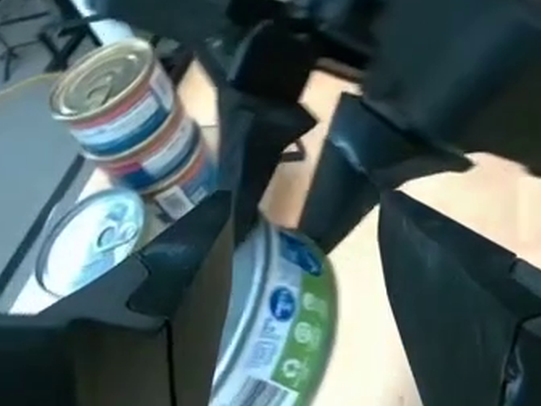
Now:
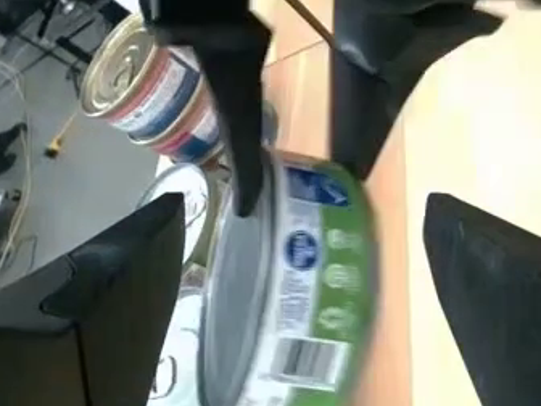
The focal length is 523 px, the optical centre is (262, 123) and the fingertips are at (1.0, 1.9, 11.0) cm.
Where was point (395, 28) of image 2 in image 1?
[392, 143]
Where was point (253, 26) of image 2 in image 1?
[300, 112]
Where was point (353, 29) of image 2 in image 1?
[354, 132]
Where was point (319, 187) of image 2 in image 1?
[301, 254]
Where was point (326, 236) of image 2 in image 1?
[302, 296]
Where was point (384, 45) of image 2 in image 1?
[378, 155]
